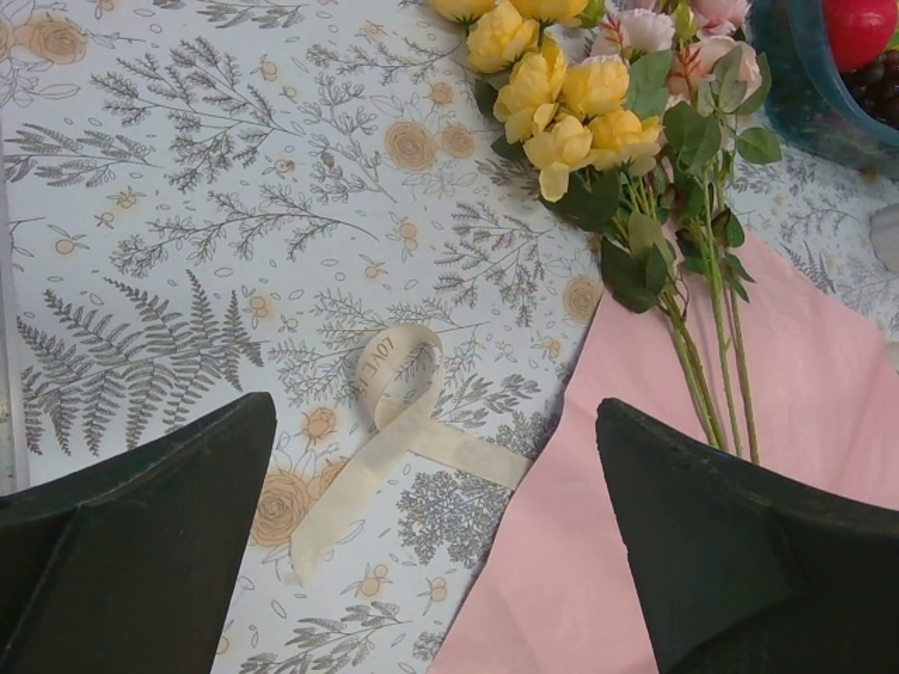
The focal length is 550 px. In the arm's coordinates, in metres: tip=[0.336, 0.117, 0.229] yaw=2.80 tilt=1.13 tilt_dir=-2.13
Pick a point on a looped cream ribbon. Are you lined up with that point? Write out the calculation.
Looped cream ribbon: at (408, 428)
Going straight down, the gripper lands at: (292, 435)
Gap right in the picture ≈ 0.070 m
Gap up in the picture ≈ 0.005 m
Picture right, in the arm's axes = (cos(yaw), sin(yaw)) = (cos(2.80), sin(2.80)) = (-0.942, 0.335)
Picture up, in the arm's axes = (-sin(yaw), cos(yaw)) = (-0.335, -0.942)
Move = gap right × picture right + gap up × picture up = 0.070 × (-0.942, 0.335) + 0.005 × (-0.335, -0.942) = (-0.068, 0.019) m
New position = tip + move = (0.336, 0.117) + (-0.068, 0.019) = (0.268, 0.136) m
Length of the move = √((-0.068)² + 0.019²) = 0.071 m
Lined up (within 0.02 m)? 0.071 ≥ 0.02, so no
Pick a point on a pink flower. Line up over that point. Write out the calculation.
Pink flower: at (644, 31)
Going straight down, the gripper lands at: (292, 435)
Gap right in the picture ≈ 0.257 m
Gap up in the picture ≈ 0.337 m
Picture right, in the arm's axes = (cos(yaw), sin(yaw)) = (cos(2.80), sin(2.80)) = (-0.942, 0.335)
Picture up, in the arm's axes = (-sin(yaw), cos(yaw)) = (-0.335, -0.942)
Move = gap right × picture right + gap up × picture up = 0.257 × (-0.942, 0.335) + 0.337 × (-0.335, -0.942) = (-0.355, -0.231) m
New position = tip + move = (0.336, 0.117) + (-0.355, -0.231) = (-0.019, -0.114) m
Length of the move = √((-0.355)² + (-0.231)²) = 0.424 m
Lined up before the move (within 0.02 m)? 0.424 ≥ 0.02, so no
